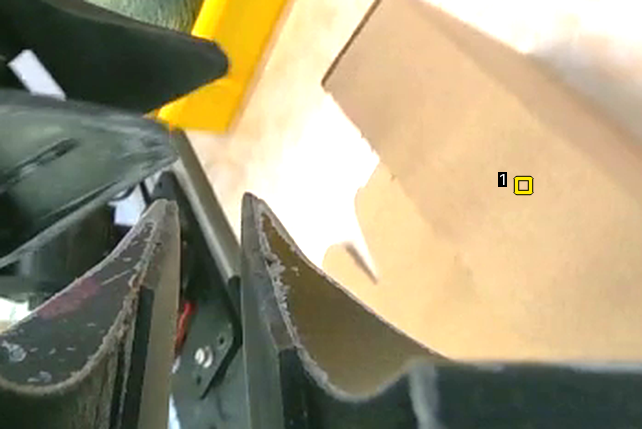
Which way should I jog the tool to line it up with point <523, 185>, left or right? right
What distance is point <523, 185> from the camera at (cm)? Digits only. 20.4
